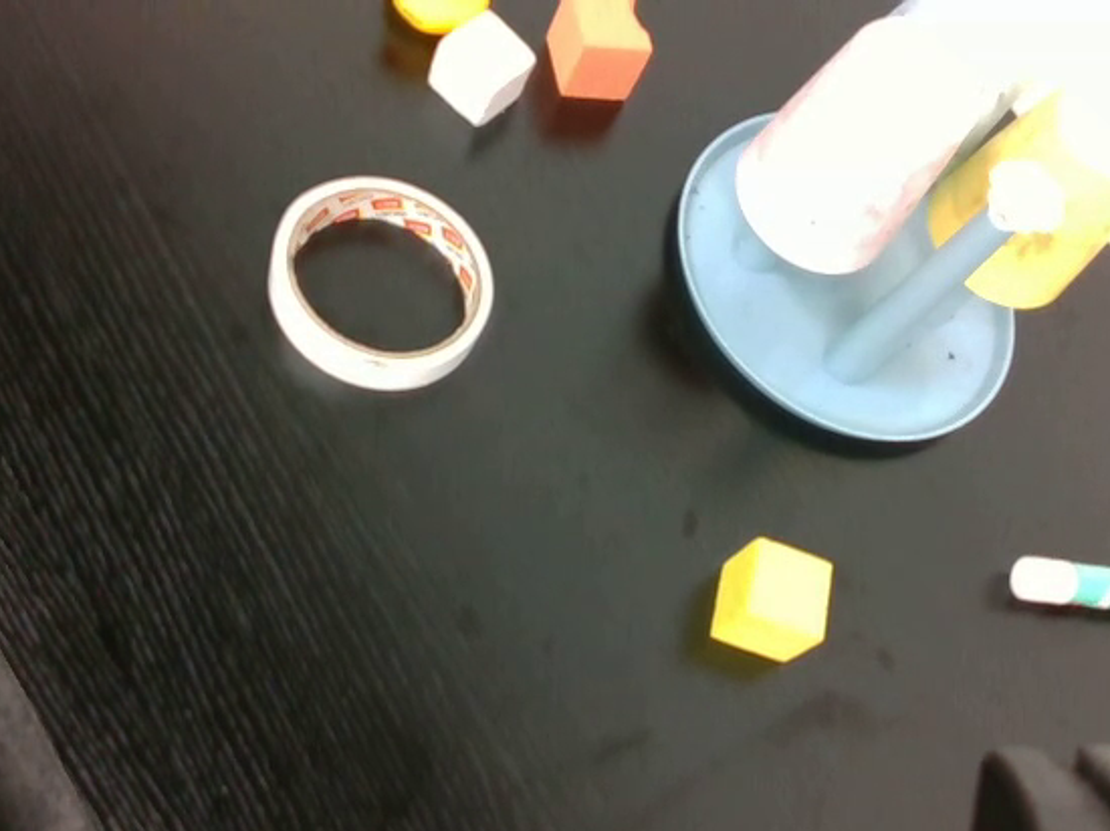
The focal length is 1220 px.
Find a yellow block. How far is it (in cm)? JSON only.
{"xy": [775, 585], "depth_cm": 47.6}
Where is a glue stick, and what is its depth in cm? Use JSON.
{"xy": [1040, 579], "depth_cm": 54.1}
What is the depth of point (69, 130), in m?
0.49
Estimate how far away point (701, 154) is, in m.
0.59
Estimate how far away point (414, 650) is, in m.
0.45
